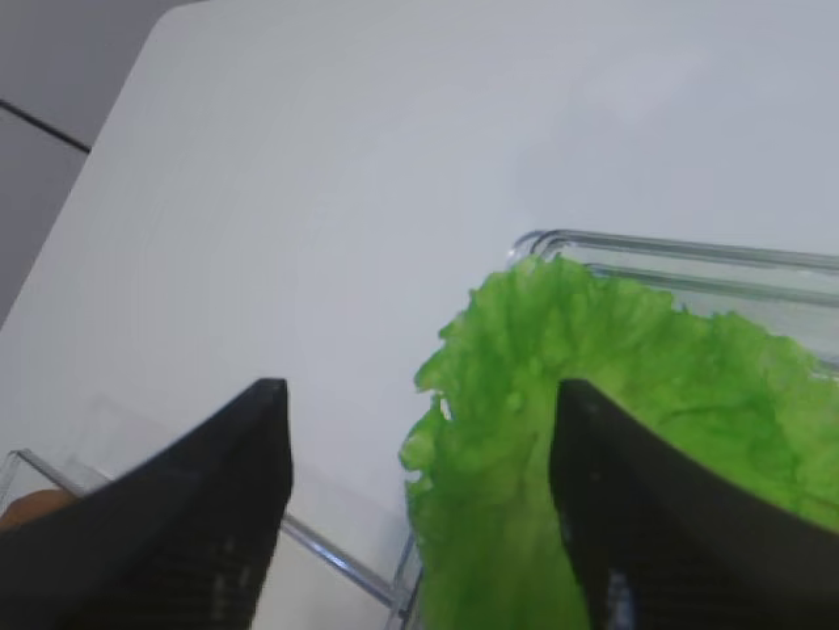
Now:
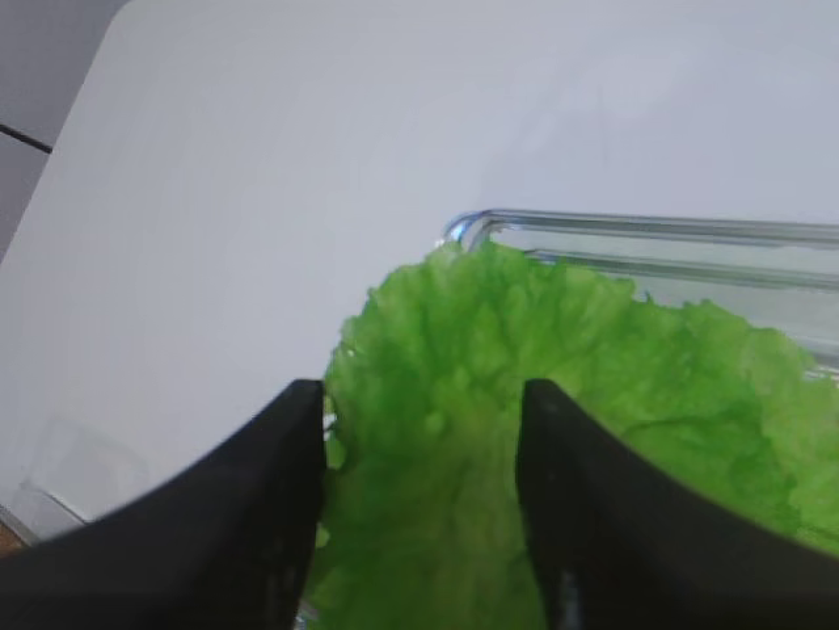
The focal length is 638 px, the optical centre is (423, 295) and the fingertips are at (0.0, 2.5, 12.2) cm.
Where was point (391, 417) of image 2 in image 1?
[484, 393]
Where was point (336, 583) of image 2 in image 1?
[443, 518]
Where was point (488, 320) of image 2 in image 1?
[556, 321]
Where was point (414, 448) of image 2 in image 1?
[498, 419]
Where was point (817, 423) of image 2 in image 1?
[820, 414]
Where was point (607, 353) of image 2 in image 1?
[649, 352]
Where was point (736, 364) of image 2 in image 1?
[755, 365]
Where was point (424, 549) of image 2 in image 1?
[503, 501]
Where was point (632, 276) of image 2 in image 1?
[672, 289]
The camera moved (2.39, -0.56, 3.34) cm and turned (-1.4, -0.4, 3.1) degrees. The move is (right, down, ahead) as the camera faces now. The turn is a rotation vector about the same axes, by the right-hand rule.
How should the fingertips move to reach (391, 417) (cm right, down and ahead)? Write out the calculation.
Match in image 1: (484, 393)
Lens distortion: small
With the camera's turn undone = (484, 393) rotated by (1.4, 0.4, -3.1) degrees = (493, 374)
Disparity in x = 493 - 391 = 102 px
Pixels from centre = 493 - 423 = 70 px
Depth = (focal length × move right - pixels from centre × move ahead) / disparity = (638 × 2.39 - 70 × 3.34) / 102 = (1524.82 - 233.8) / 102 = 1291.02 / 102 = 12.7 cm
Right of the camera = (x - centre x) × depth / focal length = (391 - 423) × 12.7 / 638 = -0.6 cm
Down from the camera = (y - centre y) × depth / focal length = (417 - 295) × 12.7 / 638 = 2.4 cm
From the fingertips = (right, down, depth) - fingertips = (-0.6, 2.4, 12.7) - (0.0, 2.5, 12.2) = (-0.6, -0.1, 0.5) cm
Between the fingers? yes
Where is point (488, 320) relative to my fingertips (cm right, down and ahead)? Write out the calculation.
Match in image 1: (556, 321)
Lens distortion: small
With the camera's turn undone = (556, 321) rotated by (1.4, 0.4, -3.1) degrees = (561, 298)
Disparity in x = 561 - 488 = 73 px
Pixels from centre = 561 - 423 = 138 px
Depth = (focal length × move right - pixels from centre × move ahead) / disparity = (638 × 2.39 - 138 × 3.34) / 73 = (1524.82 - 460.92) / 73 = 1063.9 / 73 = 14.6 cm
Right of the camera = (x - centre x) × depth / focal length = (488 - 423) × 14.6 / 638 = 1.5 cm
Down from the camera = (y - centre y) × depth / focal length = (320 - 295) × 14.6 / 638 = 0.6 cm
From the fingertips = (right, down, depth) - fingertips = (1.5, 0.6, 14.6) - (0.0, 2.5, 12.2) = (1.5, -1.9, 2.4) cm
Between the fingers? no
